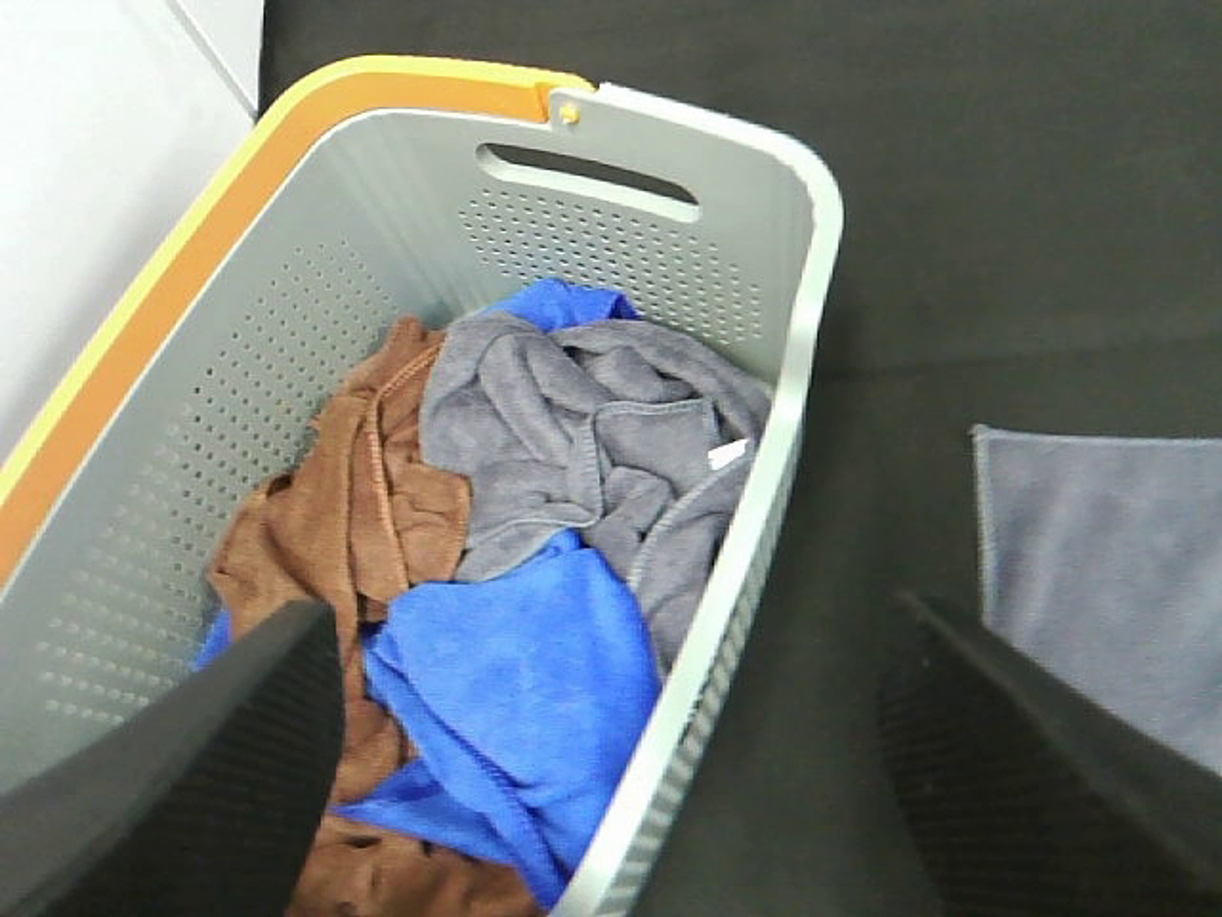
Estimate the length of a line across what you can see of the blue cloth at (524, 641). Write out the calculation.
Real size ≈ 14.4 cm
Opposite edges: (435, 839), (574, 532)
Apparent size = √((574 − 435)² + (839 − 532)²) = 337 px
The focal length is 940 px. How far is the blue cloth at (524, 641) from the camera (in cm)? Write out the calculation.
Distance = focal length × real size / apparent size = 940 × 14.4 / 337 = 40.2 cm
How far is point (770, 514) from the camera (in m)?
0.361
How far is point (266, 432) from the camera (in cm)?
48.4
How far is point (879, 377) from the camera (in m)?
0.524
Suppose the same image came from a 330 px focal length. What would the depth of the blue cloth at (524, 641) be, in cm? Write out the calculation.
Distance = focal length × real size / apparent size = 330 × 14.4 / 337 = 14.1 cm
